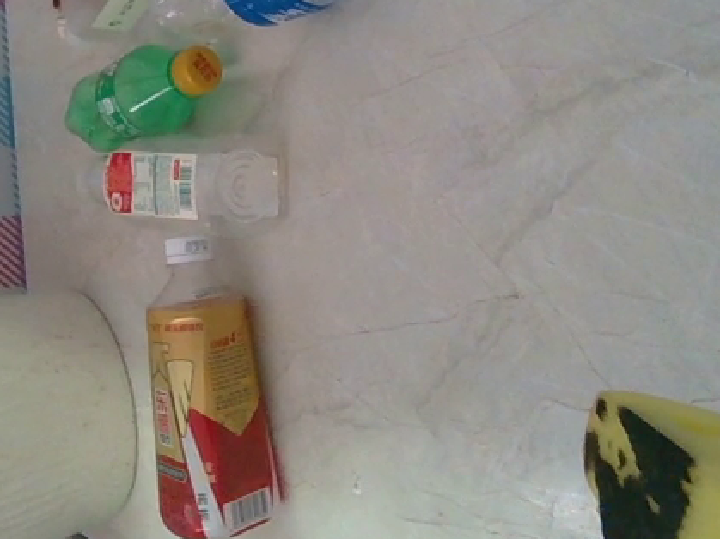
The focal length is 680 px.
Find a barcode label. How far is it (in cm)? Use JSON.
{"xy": [250, 508], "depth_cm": 40.4}
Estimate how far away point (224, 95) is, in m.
0.461
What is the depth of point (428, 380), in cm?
33.8
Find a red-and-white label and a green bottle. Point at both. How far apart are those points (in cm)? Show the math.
Red-and-white label: pixel (143, 182), depth ≈ 43.0 cm
Green bottle: pixel (143, 95), depth ≈ 44.4 cm
Difference across the image ≈ 5.7 cm
Depth difference = 44.4 − 43.0 = 1.4 cm
Straight-line distance = √(difference across the image² + depth difference²) = √(5.7² + 1.4²) = 5.9 cm
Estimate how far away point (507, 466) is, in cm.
30.5
